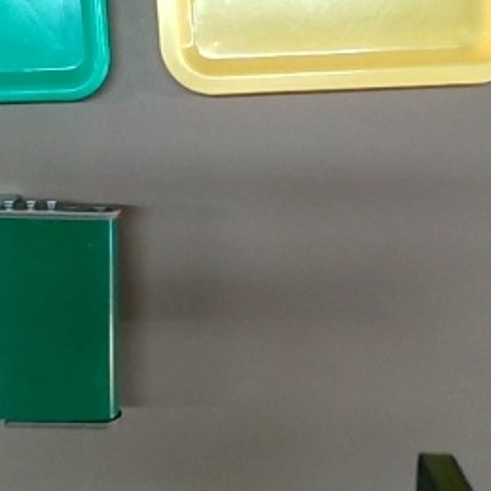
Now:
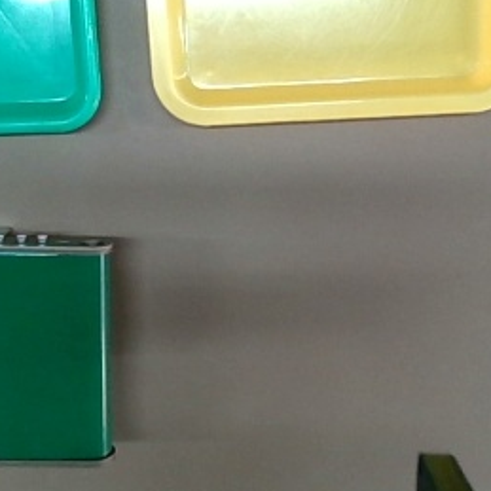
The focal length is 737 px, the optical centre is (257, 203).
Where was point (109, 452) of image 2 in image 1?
[115, 415]
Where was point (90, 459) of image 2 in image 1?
[97, 421]
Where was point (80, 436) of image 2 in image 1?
[87, 400]
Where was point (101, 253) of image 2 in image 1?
[109, 218]
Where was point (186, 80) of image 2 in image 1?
[193, 49]
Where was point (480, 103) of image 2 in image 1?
[484, 74]
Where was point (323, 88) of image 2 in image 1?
[328, 58]
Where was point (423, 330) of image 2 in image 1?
[425, 300]
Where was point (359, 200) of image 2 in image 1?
[363, 170]
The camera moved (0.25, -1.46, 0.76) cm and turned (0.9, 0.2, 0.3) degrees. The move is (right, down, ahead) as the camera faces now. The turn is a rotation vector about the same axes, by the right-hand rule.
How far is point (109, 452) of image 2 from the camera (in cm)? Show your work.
In image 1: (115, 415)
Lens distortion: small
Without the rotation = (115, 415) rotated by (-0.9, -0.2, -0.3) degrees = (113, 428)
Shift in y = 428 - 452 = -24 px
Pixels from centre = 428 - 203 = 225 px
Depth = (focal length × move down - pixels from centre × move ahead) / shift = (737 × (-1.46) - 225 × 0.76) / (-24) = (-1076.02 - 171) / (-24) = -1247.02 / (-24) = 52.0 cm
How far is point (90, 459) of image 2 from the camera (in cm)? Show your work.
In image 1: (97, 421)
Lens distortion: small
Without the rotation = (97, 421) rotated by (-0.9, -0.2, -0.3) degrees = (95, 435)
Shift in y = 435 - 459 = -24 px
Pixels from centre = 435 - 203 = 232 px
Depth = (focal length × move down - pixels from centre × move ahead) / shift = (737 × (-1.46) - 232 × 0.76) / (-24) = (-1076.02 - 176.32) / (-24) = -1252.34 / (-24) = 52.2 cm
